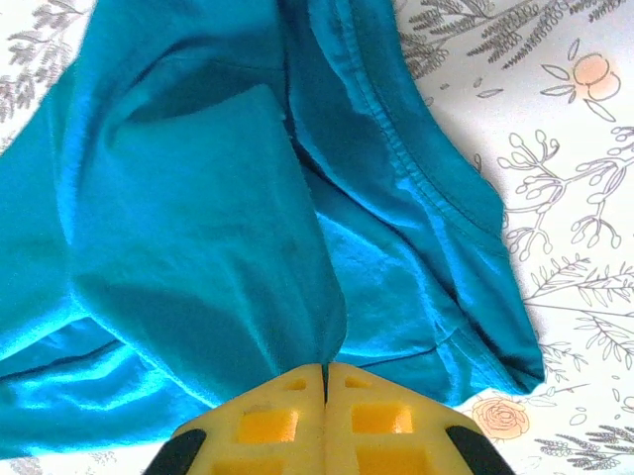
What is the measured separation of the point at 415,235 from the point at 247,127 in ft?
0.285

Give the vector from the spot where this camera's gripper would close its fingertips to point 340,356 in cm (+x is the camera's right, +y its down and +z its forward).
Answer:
(1.0, 2.8, 11.3)

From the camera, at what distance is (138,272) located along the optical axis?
7.58 inches

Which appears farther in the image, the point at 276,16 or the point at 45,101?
the point at 45,101

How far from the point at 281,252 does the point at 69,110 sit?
0.130 m

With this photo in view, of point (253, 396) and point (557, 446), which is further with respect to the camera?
point (557, 446)

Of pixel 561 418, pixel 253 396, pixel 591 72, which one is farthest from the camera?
pixel 561 418

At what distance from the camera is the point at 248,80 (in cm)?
17.2

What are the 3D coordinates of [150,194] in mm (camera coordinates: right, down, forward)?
(-80, -20, 182)

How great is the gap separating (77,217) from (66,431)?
0.246 meters

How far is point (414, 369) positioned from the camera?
0.630ft

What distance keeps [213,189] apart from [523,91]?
5.17 inches

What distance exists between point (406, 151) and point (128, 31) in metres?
0.135

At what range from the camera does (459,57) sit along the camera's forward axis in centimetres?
15.0

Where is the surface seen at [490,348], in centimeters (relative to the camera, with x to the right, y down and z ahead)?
(7.6, 5.0, 17.1)

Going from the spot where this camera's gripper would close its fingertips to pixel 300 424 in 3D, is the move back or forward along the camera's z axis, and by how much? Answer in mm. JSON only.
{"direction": "back", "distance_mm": 27}

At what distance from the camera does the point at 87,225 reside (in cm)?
20.1

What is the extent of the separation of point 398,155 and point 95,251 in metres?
0.161

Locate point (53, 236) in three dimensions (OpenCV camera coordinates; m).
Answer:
(-0.167, -0.001, 0.241)

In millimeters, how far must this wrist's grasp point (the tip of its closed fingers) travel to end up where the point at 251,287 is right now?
76

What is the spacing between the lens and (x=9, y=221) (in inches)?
9.77

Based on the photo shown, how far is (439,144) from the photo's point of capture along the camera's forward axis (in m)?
0.157

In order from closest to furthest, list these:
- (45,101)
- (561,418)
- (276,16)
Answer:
(276,16), (561,418), (45,101)

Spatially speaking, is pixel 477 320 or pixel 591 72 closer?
pixel 591 72

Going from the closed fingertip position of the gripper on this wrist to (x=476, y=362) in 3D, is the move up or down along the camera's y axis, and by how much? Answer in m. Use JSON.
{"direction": "down", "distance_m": 0.020}

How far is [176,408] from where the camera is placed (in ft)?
0.892

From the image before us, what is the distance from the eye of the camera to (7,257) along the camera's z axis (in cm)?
25.3
